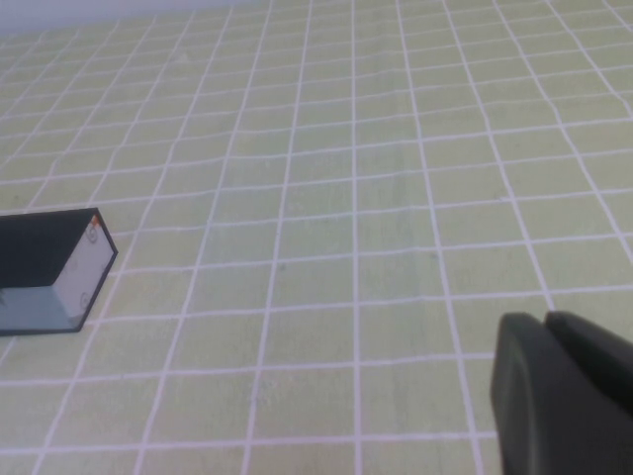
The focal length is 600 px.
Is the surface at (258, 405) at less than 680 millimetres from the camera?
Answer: Yes.
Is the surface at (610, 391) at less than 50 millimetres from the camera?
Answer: No.
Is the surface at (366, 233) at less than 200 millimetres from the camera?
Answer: No.
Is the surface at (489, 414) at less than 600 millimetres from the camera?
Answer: Yes.
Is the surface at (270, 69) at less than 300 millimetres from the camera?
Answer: No.
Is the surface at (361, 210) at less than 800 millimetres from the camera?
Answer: Yes.
